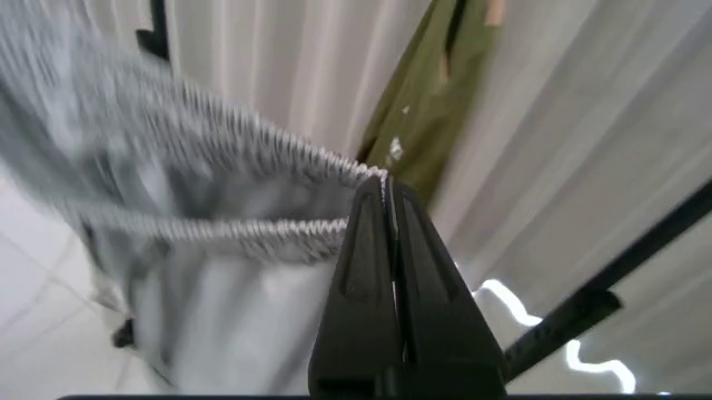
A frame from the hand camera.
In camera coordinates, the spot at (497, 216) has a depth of 44.8 in.
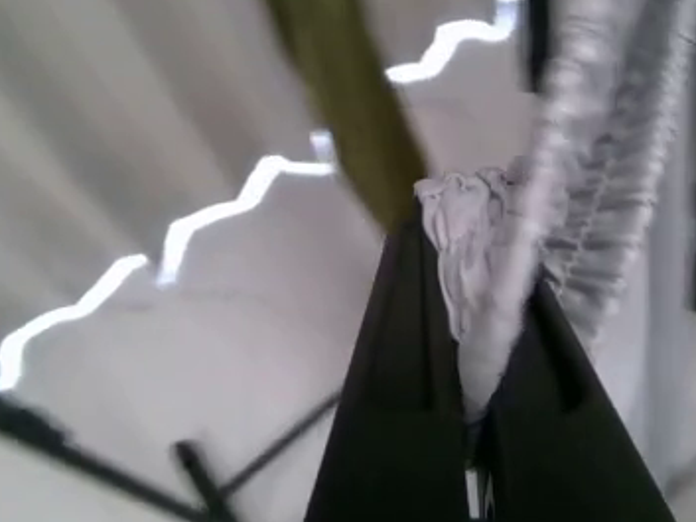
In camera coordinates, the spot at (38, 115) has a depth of 44.2 in.
